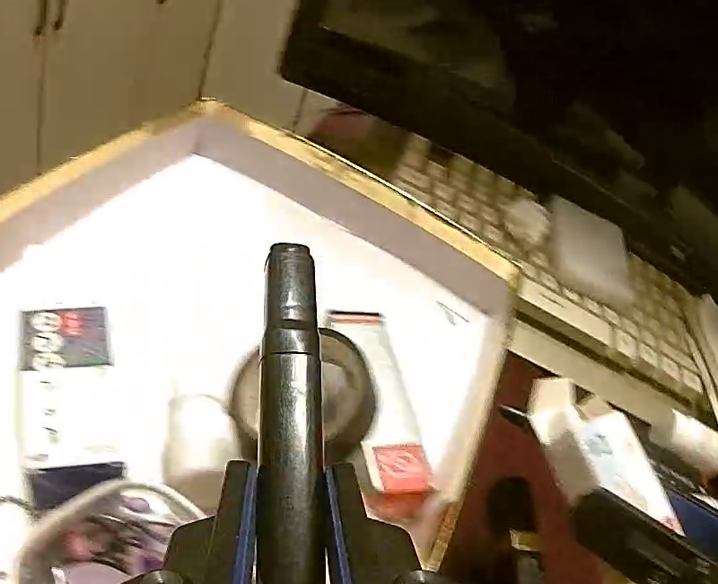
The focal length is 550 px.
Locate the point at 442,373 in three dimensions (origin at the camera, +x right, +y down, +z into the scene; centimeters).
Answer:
(4.4, 4.2, 28.8)

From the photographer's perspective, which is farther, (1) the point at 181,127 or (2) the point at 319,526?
(1) the point at 181,127

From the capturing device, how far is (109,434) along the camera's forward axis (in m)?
0.159

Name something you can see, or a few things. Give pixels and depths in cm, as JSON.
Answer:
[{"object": "gripped black marker", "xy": [291, 446], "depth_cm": 11.4}]

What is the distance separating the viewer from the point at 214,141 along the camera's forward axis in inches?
13.59

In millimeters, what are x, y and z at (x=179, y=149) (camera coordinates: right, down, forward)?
(-112, -92, 331)

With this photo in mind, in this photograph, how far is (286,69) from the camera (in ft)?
1.333

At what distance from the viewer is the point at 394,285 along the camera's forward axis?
0.326 metres

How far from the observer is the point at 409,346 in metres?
0.294

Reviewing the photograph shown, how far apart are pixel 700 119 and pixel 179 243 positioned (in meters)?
0.373

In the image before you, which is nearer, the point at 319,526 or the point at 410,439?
the point at 319,526

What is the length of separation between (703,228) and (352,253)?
30.0 cm

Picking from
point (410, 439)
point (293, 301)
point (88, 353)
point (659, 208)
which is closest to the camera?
point (293, 301)

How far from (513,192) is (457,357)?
171 mm

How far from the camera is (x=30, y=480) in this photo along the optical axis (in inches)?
5.44

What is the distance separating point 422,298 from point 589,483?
18.1 centimetres

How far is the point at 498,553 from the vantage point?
22.8 centimetres

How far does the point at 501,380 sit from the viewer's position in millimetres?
317
